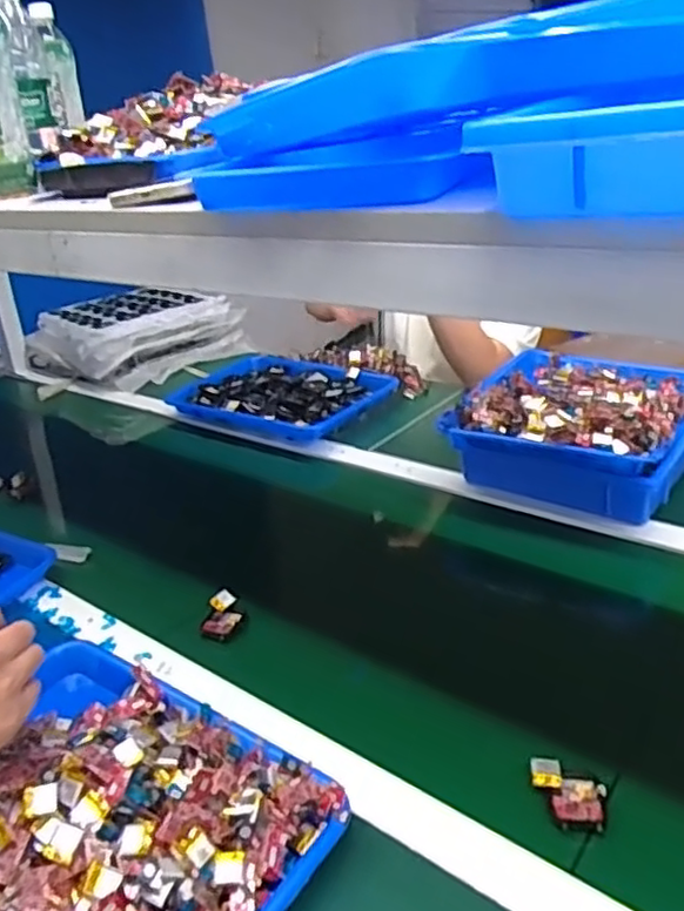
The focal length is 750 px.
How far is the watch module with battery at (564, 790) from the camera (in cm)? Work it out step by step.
Endpoints: (531, 786), (607, 786)
Actual size ≈ 5.3 cm
Size in the image = 607 - 531 = 76 px
Distance from the camera = focal length * actual size / size in the image = 750 * 5.3 / 76 = 52.3 cm
